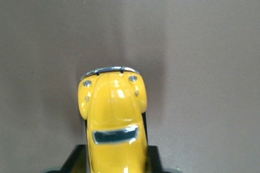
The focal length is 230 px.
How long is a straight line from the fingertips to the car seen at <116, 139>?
about 3.1 centimeters
